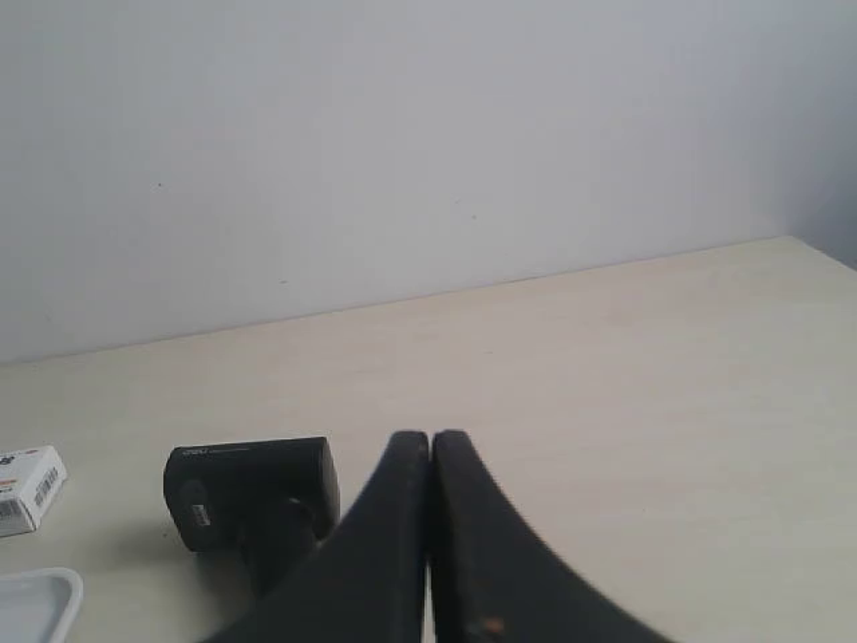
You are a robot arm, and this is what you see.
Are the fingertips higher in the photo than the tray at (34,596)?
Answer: Yes.
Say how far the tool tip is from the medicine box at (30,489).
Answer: 43.9 cm.
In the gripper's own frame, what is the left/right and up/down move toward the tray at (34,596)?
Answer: Left: 23.3 cm, then down: 23.7 cm.
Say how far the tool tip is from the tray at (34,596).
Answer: 39.4 cm.
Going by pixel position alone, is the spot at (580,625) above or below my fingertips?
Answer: Below.
